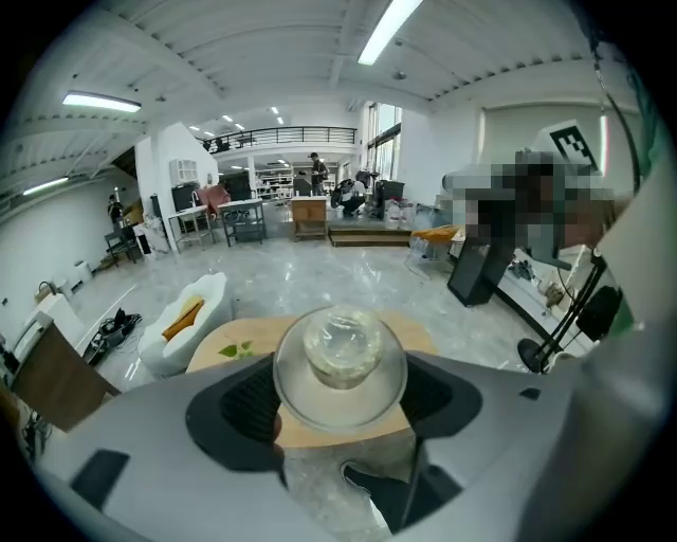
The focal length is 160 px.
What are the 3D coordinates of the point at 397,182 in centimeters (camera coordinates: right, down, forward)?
(140.0, -209.9, 332.8)

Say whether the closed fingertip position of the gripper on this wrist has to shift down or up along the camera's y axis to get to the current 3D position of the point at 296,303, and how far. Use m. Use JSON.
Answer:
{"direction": "down", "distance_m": 0.254}

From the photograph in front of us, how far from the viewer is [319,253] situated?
2.547 m

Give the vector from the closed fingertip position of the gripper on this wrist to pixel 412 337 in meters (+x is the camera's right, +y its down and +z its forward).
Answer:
(0.321, 0.234, 0.529)

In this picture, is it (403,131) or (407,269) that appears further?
(403,131)

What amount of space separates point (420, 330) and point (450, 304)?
122.3cm

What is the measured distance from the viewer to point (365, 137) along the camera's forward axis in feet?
20.019

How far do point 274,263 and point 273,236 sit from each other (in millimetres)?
1253

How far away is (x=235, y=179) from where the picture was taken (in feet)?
9.226

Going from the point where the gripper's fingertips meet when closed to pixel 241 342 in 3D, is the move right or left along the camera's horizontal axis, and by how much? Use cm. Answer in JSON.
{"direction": "left", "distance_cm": 40.9}

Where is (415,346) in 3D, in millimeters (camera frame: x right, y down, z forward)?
(326, 313, 596)

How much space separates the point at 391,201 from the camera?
3220 millimetres

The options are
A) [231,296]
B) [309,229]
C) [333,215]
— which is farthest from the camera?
[333,215]

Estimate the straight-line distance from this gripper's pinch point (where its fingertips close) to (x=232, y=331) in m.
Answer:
0.737

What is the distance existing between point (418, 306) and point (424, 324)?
246 millimetres

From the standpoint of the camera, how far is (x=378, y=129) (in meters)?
5.216

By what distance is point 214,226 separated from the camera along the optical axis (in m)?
3.066

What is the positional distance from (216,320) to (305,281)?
1.098 meters

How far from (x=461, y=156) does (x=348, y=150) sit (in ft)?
21.014

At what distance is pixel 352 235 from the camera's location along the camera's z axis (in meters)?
3.025

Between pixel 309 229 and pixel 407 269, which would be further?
pixel 309 229

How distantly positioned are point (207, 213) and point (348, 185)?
325.2cm

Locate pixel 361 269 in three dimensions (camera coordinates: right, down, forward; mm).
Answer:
(321, -36, 2133)

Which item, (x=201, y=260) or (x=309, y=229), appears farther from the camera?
(x=309, y=229)

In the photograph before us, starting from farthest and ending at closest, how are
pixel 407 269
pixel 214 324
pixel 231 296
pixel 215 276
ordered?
pixel 407 269
pixel 215 276
pixel 231 296
pixel 214 324

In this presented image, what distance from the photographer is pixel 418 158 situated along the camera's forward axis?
119.73 inches

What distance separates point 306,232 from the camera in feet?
10.238
